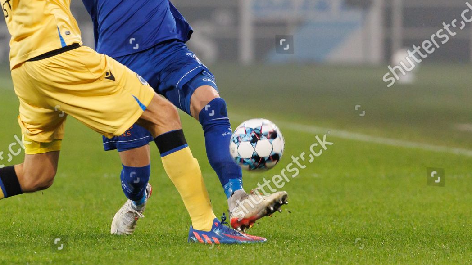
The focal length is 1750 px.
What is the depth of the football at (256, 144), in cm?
883.6
